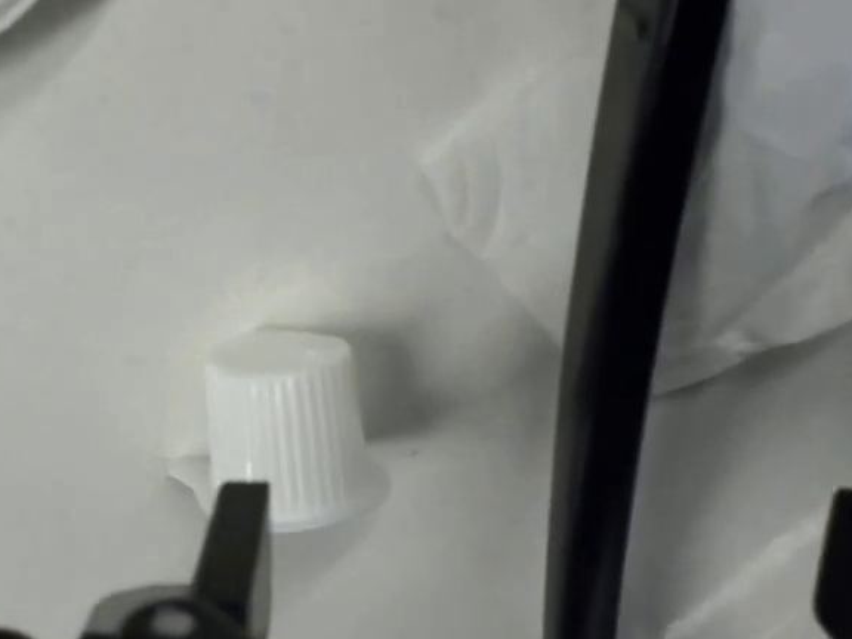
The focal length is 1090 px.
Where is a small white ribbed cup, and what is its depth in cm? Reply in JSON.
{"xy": [280, 372], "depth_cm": 18.9}
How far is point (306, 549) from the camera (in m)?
0.236
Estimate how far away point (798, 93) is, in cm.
13.4
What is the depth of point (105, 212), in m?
0.193
